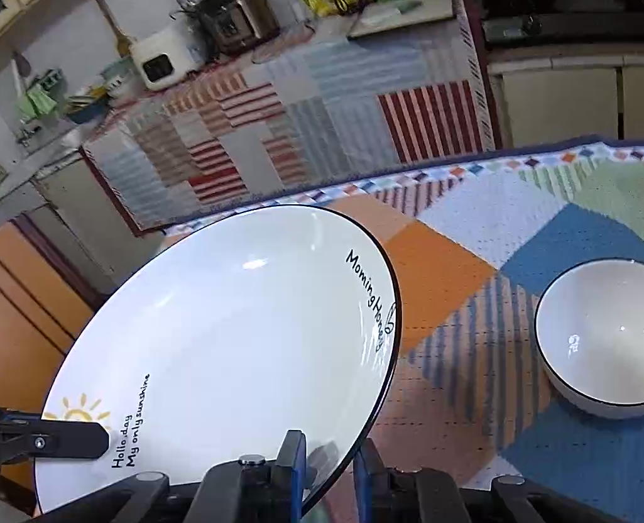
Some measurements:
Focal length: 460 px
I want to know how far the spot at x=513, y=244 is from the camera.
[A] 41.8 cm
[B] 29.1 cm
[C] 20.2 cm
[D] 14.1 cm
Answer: A
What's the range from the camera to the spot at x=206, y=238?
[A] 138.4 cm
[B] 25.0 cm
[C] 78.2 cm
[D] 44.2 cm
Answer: B
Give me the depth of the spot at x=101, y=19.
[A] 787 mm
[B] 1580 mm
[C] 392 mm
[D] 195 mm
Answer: B
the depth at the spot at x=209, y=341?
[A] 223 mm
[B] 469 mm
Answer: A
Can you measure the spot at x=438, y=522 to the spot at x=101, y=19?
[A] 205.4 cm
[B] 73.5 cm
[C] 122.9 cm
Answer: A
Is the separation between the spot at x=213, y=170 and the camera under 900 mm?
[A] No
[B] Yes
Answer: A
